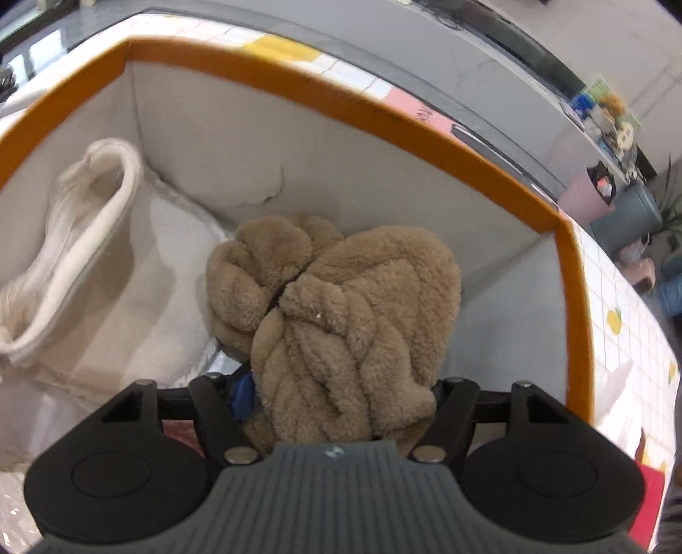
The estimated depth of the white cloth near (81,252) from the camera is 0.09 m.
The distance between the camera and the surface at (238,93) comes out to 0.12 m.
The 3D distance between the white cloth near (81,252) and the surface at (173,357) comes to 0.08 m.
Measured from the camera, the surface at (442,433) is 0.07 m away.
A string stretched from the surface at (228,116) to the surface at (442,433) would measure 0.15 m.
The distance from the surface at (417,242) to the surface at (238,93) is 0.10 m.
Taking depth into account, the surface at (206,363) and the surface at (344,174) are 0.12 m apart.
